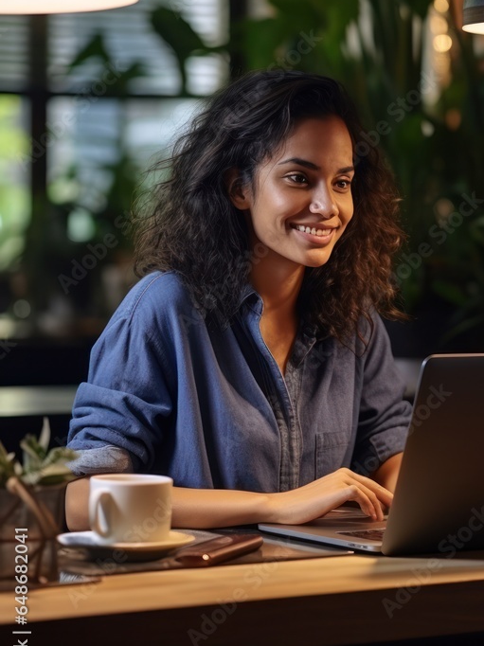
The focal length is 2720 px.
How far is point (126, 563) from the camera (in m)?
2.785
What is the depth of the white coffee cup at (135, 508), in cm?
278.2
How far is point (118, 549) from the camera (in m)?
2.772
